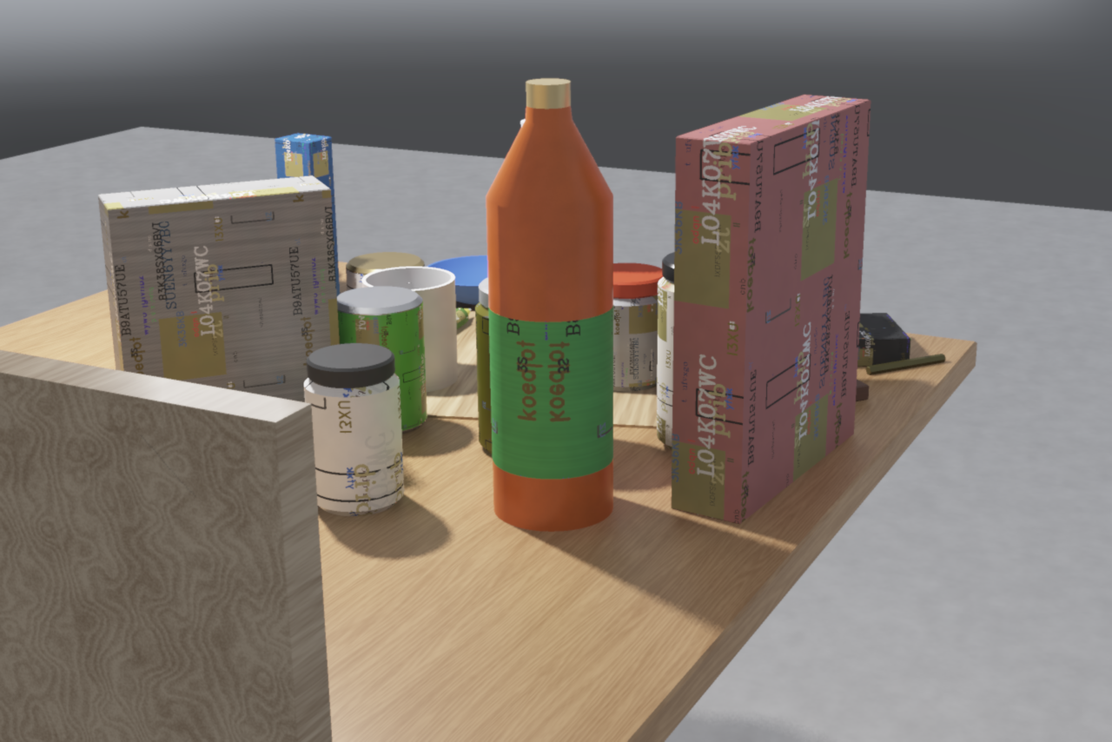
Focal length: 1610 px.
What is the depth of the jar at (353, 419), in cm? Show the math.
Actual size ~ 12.5 cm
Endpoints: (349, 343), (358, 515)
Apparent size = sqrt((358 - 349)**2 + (515 - 343)**2) = 172 px
Depth = focal length * actual size / apparent size = 1610 * 12.5 / 172 = 117.0 cm
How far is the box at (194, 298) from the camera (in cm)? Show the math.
Actual size ~ 17.2 cm
Endpoints: (109, 306), (335, 286)
Apparent size = sqrt((335 - 109)**2 + (306 - 286)**2) = 227 px
Depth = focal length * actual size / apparent size = 1610 * 17.2 / 227 = 122.0 cm
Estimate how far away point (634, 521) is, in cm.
115.7
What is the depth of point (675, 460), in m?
1.16
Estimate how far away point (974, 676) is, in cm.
255.2
